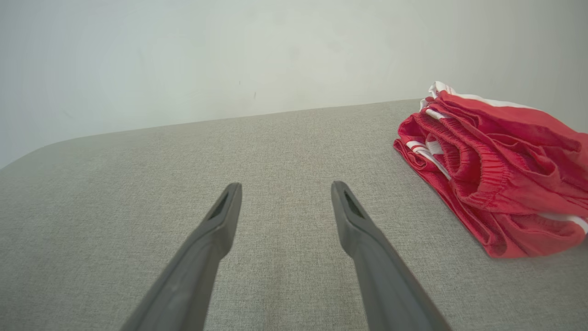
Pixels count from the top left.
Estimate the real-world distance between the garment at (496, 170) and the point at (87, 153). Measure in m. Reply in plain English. The 3D distance between the garment at (496, 170) and the point at (87, 153) comes to 0.58 m.
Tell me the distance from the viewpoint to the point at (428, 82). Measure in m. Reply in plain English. Relative to the camera, the point at (428, 82) sits at a depth of 0.58 m.
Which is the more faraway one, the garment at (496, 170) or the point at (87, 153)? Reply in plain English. Of the garment at (496, 170) and the point at (87, 153), the one with the larger depth is the point at (87, 153).
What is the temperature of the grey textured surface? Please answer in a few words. The photo cannot show that.
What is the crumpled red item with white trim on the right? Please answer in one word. Garment
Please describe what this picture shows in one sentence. A crumpled red garment with white trim rests on a grey textured surface before a pale wall, with two dark gripper fingers in the foreground.
